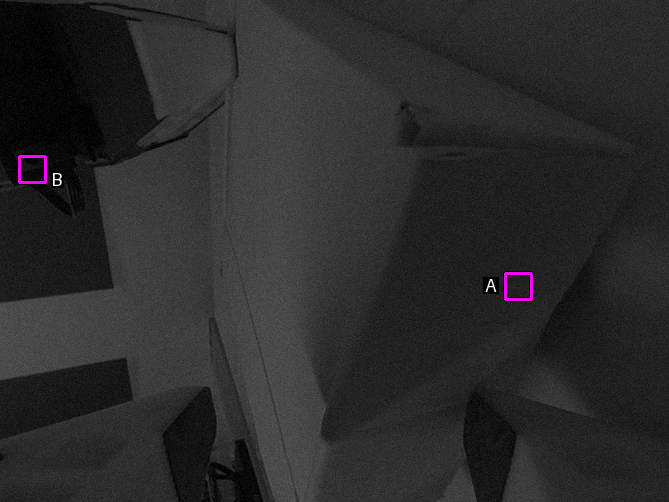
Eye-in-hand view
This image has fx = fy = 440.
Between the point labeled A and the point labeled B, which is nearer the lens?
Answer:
The point labeled A.
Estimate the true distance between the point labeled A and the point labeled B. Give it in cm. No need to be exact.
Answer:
Around 19 cm.
